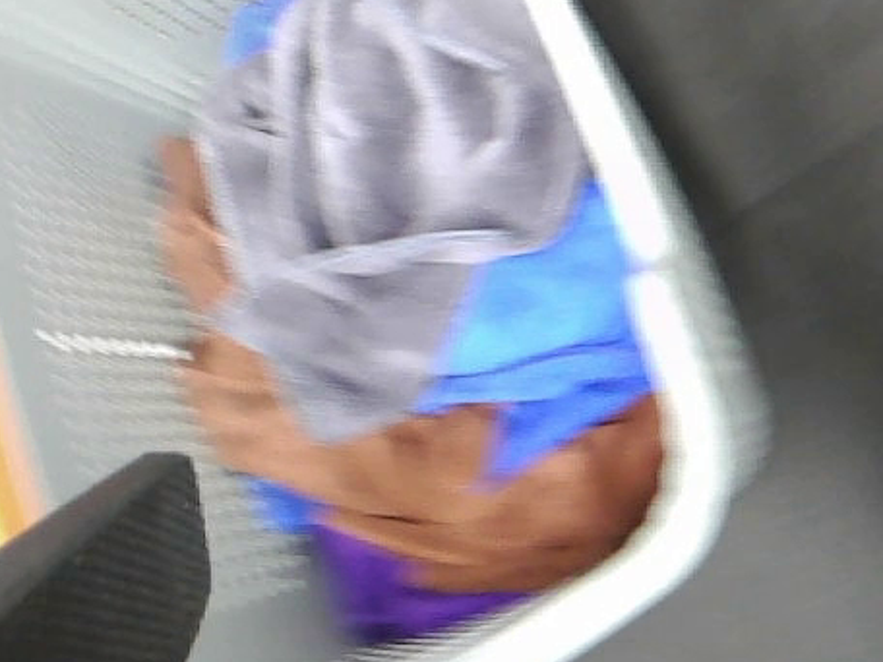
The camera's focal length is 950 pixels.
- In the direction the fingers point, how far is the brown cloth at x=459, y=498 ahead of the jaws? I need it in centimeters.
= 25.1
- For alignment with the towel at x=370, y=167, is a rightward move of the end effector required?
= nope
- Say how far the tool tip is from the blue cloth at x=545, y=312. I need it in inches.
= 12.1
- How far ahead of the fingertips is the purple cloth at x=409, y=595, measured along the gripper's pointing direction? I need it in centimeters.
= 25.9
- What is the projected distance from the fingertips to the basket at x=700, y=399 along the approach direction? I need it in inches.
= 5.1
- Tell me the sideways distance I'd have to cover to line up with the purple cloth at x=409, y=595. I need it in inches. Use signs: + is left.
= 2.8
